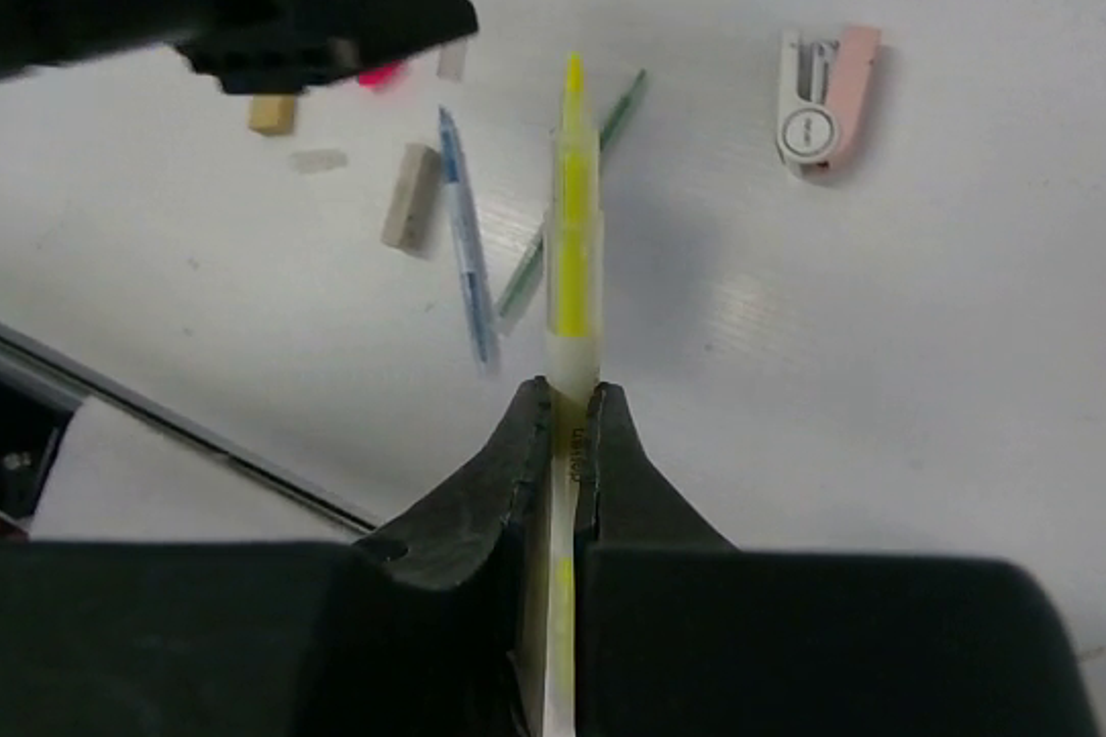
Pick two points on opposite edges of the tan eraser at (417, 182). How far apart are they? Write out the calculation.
True size ≈ 5.4 cm
Edges: (400, 247), (428, 145)
Size in pixels = sqrt((428 - 400)^2 + (247 - 145)^2) = 106 px
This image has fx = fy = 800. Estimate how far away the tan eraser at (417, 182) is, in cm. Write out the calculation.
Distance = focal length * true size / size in pixels = 800 * 5.4 / 106 = 40.8 cm
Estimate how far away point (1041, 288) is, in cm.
32.0
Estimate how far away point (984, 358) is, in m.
0.324
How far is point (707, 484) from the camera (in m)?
0.353
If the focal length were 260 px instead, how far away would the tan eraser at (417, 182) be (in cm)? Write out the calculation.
Distance = focal length * true size / size in pixels = 260 * 5.4 / 106 = 13.2 cm
